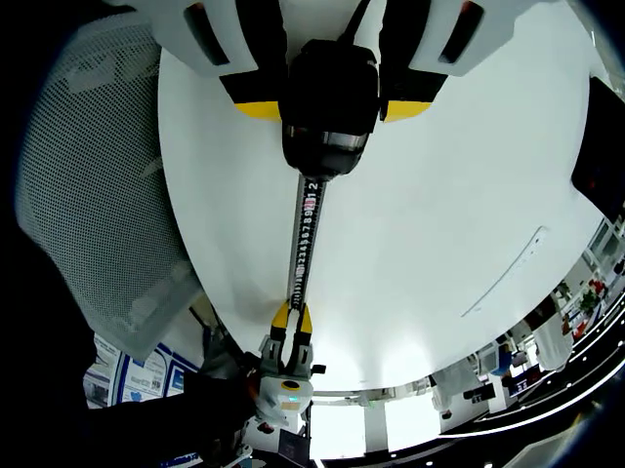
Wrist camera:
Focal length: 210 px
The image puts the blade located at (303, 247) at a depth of 9.7 in.
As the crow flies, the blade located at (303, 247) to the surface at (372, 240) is 3.2 in.
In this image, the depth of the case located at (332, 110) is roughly 3.1 in.
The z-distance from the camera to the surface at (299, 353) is 11.1 in.
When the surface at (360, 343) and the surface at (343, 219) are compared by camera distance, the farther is the surface at (360, 343).
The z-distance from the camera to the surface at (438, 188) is 7.8 in.
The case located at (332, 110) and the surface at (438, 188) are 6.6 in apart.
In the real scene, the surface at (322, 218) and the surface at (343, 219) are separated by 0.9 in, point to point.
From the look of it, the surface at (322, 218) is 8.8 in from the camera.
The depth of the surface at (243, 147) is 6.9 in.
